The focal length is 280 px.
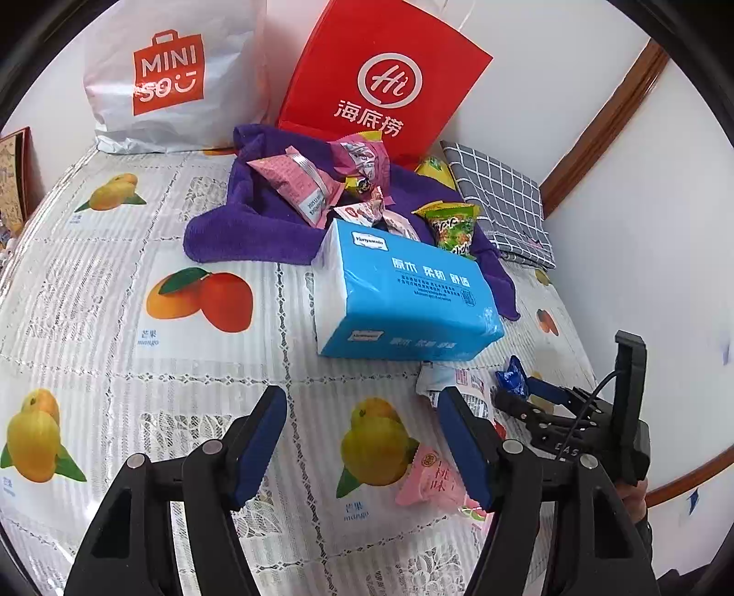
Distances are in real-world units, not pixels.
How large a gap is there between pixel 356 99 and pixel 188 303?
31.6cm

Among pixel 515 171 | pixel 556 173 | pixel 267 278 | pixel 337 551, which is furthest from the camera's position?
pixel 556 173

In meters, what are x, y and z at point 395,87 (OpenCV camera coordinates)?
(0.043, -0.298, 0.271)

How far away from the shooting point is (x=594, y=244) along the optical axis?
1.724ft

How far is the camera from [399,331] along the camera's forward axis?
0.19 metres

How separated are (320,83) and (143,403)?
373 mm

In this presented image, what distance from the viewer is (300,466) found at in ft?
0.50

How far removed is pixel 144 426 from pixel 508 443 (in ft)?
0.59

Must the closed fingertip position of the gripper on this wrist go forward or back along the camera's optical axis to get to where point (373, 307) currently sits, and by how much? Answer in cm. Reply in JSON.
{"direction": "forward", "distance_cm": 4.0}

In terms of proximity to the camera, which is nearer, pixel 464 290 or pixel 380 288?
pixel 380 288

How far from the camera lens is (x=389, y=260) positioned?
196mm

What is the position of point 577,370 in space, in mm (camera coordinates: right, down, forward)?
(379, 91, 383)

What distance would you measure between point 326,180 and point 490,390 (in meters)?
0.27

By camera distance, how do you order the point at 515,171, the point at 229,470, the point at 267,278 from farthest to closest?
the point at 515,171 > the point at 267,278 > the point at 229,470

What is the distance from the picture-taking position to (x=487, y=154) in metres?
0.52

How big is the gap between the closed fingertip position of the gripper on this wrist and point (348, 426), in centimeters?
6.3

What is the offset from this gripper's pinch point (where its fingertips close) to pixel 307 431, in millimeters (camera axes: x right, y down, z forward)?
(-34, 37, 36)

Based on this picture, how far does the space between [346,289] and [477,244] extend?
0.28 m

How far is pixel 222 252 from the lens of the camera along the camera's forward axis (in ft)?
0.65

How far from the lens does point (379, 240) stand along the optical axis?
20.5 centimetres

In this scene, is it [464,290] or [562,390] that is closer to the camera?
[464,290]

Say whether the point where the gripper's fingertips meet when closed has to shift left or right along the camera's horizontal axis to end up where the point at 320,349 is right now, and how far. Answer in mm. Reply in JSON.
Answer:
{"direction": "left", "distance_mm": 29}

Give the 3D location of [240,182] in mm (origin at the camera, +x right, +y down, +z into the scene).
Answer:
(-106, -119, 209)

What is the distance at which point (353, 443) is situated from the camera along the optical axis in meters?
0.17

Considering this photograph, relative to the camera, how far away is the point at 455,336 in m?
0.21

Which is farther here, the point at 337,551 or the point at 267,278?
the point at 267,278

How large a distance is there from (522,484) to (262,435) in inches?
3.22
